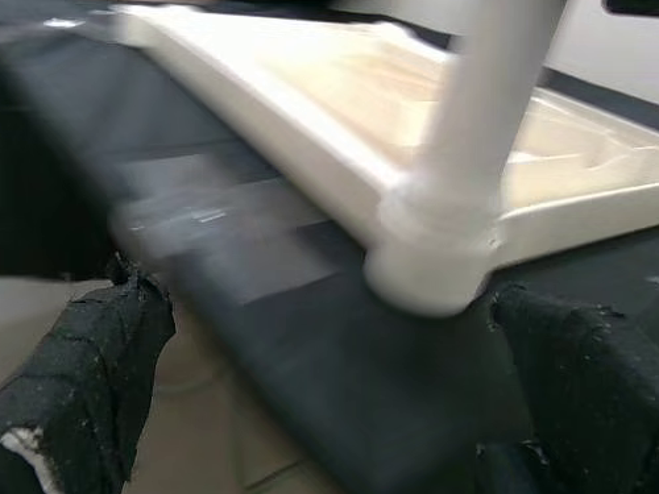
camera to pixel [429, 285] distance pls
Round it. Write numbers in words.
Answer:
Twenty-three centimetres.
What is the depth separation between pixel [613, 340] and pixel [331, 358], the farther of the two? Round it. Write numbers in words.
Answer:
Thirteen centimetres.
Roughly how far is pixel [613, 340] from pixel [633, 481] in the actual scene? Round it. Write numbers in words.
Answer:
Two centimetres.
